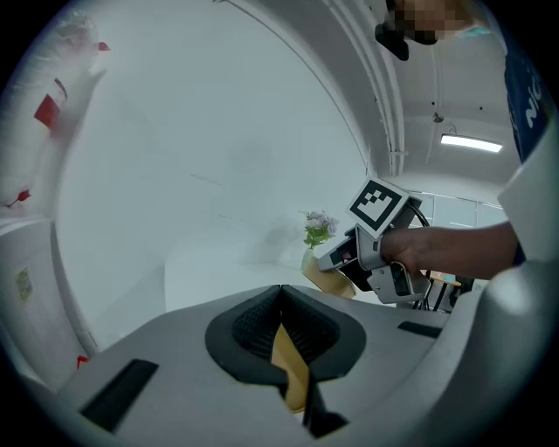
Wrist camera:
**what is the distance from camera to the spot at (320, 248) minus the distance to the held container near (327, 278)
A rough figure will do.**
around 88 centimetres

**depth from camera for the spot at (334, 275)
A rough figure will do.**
around 23 centimetres

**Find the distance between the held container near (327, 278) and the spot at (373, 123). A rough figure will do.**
around 324 centimetres

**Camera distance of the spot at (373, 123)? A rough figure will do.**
around 193 centimetres

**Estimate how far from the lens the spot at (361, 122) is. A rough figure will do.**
around 161 centimetres

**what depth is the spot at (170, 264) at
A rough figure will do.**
around 35 centimetres

